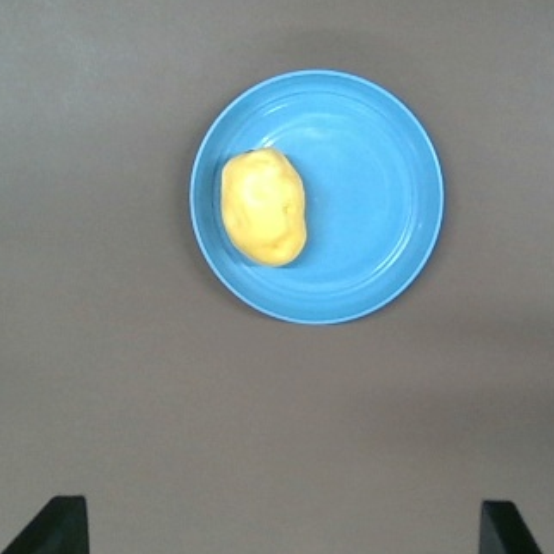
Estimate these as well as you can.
Query: the potato at [264, 205], width
Round it.
Result: 6 cm.
Query: How long is the potato at [264, 205] please? Round it.
Result: 9 cm.
Query: What's the distance from my viewpoint to the potato at [264, 205]? Round it.
Result: 49 cm.
